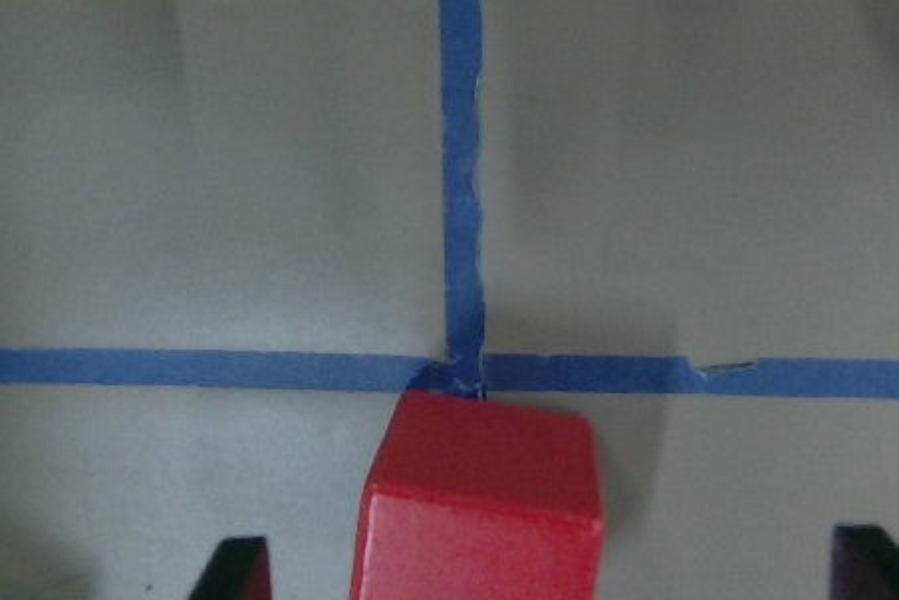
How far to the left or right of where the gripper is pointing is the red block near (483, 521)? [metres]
It's 0.011 metres left.
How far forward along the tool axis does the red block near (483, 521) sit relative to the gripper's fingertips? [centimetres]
About 2.3 centimetres, forward only.
